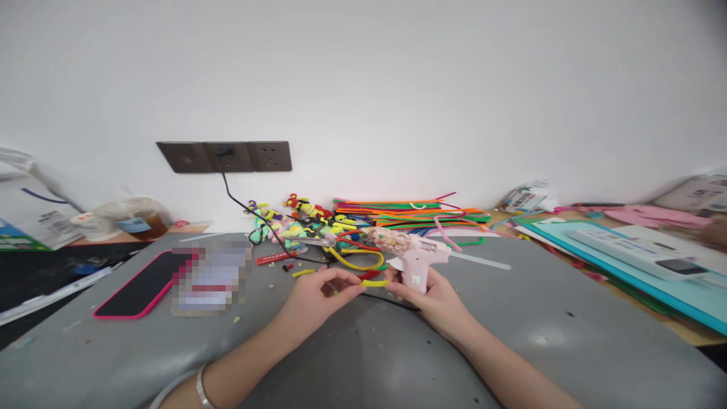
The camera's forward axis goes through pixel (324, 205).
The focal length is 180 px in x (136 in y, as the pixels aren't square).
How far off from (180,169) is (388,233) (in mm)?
449

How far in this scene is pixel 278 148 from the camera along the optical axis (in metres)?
0.369

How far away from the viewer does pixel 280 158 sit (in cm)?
38.7

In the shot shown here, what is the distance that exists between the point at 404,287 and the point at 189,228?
1.786 ft

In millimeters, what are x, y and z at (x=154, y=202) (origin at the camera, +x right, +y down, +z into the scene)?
(-429, -11, 446)

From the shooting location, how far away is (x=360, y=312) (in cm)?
26.1

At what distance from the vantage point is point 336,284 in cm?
26.6

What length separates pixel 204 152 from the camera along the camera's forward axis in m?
0.363

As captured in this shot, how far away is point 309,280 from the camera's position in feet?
0.739

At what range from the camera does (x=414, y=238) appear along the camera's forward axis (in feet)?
0.743

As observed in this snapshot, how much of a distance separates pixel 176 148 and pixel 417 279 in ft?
1.697

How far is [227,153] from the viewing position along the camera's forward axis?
1.151 feet

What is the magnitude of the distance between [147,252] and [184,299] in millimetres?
208

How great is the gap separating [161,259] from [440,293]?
0.482 m

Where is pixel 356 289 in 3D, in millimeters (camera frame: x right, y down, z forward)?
(40, 143, 228)

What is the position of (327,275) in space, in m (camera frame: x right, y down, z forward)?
(0.003, 0.124, 0.237)

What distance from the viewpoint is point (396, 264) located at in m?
0.244

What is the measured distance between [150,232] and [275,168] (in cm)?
38.3
